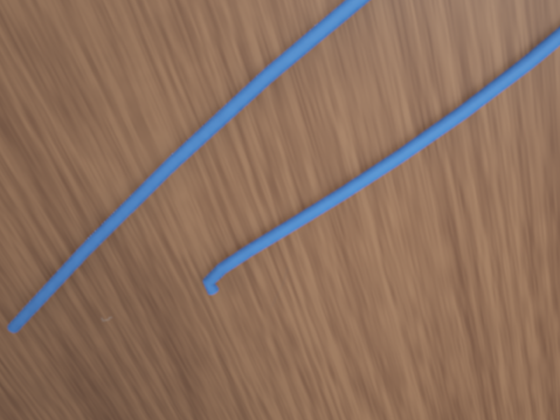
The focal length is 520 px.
farther object (the surface at (240, 401) | the surface at (16, 20))	the surface at (240, 401)
3D dist the surface at (137, 42) to the surface at (385, 273)	11.8 centimeters
distance from the surface at (240, 401) to the surface at (145, 377)	4.3 centimeters
